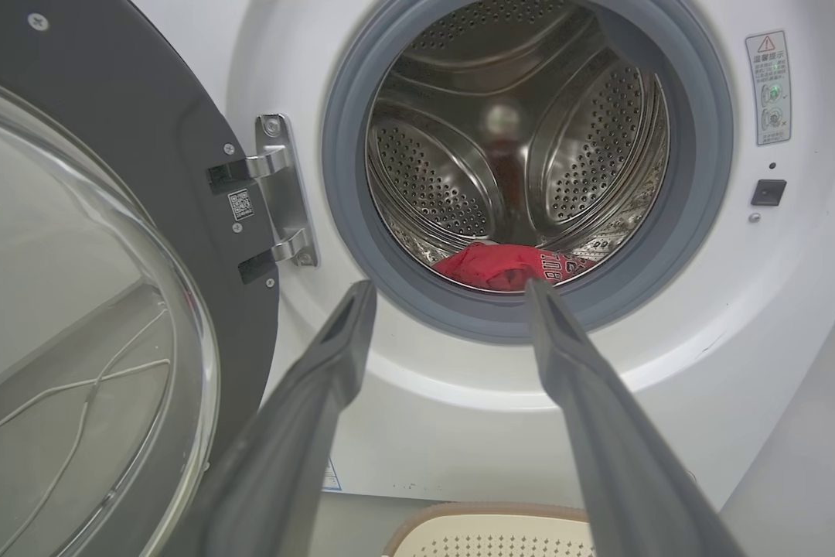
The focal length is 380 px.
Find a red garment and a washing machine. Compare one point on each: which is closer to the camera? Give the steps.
Red garment: at (496, 268), depth ~ 45.5 cm
Washing machine: at (242, 153), depth ~ 28.1 cm
Compare the depths: 28.1 < 45.5
Closer: washing machine
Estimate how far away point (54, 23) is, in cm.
17.5
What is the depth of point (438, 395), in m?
0.439
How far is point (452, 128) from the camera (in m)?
0.671
